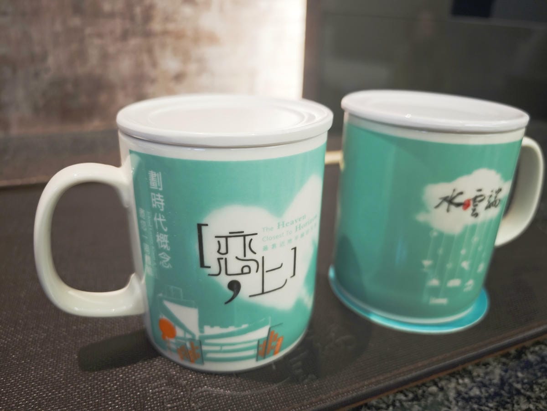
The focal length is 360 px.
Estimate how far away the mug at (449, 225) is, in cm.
19.9
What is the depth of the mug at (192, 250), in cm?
16.0
